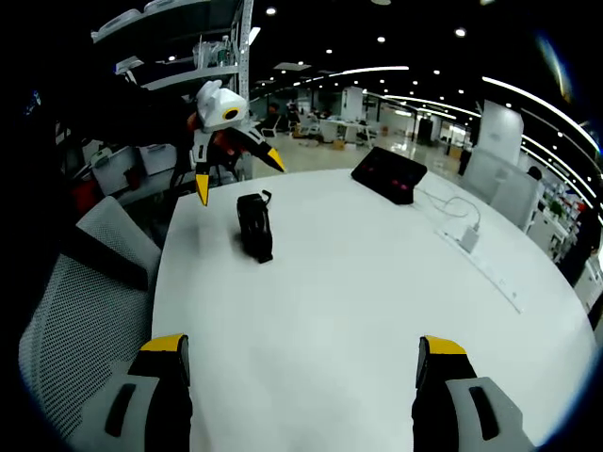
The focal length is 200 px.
> Checking: how far is the surface at (393, 138) from my camera right now, in feet? Use a full sentence.
The surface at (393, 138) has a depth from the camera of 14.6 feet.
> What is the true 3D distance from the surface at (393, 138) to the surface at (372, 115), in feet? Use a full sentence.
The distance from the surface at (393, 138) to the surface at (372, 115) is 3.2 feet.
> distance from camera to the surface at (301, 154), in feet? Use a full sentence.
Looking through the camera, the surface at (301, 154) is about 10.7 feet away.
> Estimate the camera's range to the surface at (441, 153). I need it in feet. Use a full sentence.
The estimated depth of the surface at (441, 153) from the camera is 13.4 feet.
> distance camera the surface at (372, 115)
I need it in feet. Tell me briefly.
The camera depth at the surface at (372, 115) is 15.2 feet.
> How far is the surface at (210, 349) from me, looking through this camera, in feet? Use a full sentence.
In camera coordinates, the surface at (210, 349) has a depth of 0.6 feet.
> Please determine how far apart the surface at (210, 349) and the surface at (301, 154) are. I need it in feet. Use a full sentence.
The straight-line distance between the surface at (210, 349) and the surface at (301, 154) is 11.4 feet.
